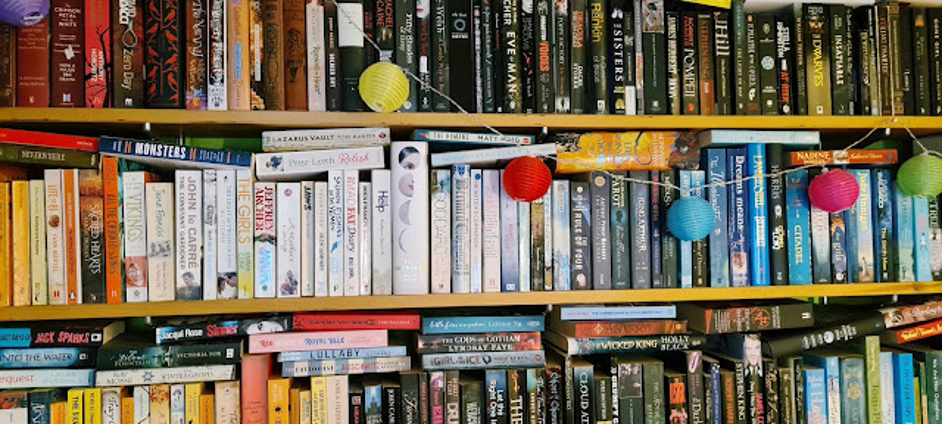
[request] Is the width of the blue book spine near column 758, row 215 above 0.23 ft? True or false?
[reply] False
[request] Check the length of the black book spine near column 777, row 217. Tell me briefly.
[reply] Roughly 0.8 ft at its longest.
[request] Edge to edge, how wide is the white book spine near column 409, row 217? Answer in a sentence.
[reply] That'd be about 0.2 ft.
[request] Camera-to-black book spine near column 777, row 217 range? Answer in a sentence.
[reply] That's 4.5 ft.
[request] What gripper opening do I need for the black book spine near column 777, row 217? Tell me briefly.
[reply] The black book spine near column 777, row 217: about 0.1 ft.
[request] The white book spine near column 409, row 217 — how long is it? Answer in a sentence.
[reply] My estimate is 0.8 ft.
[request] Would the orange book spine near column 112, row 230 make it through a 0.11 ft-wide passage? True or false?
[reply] True
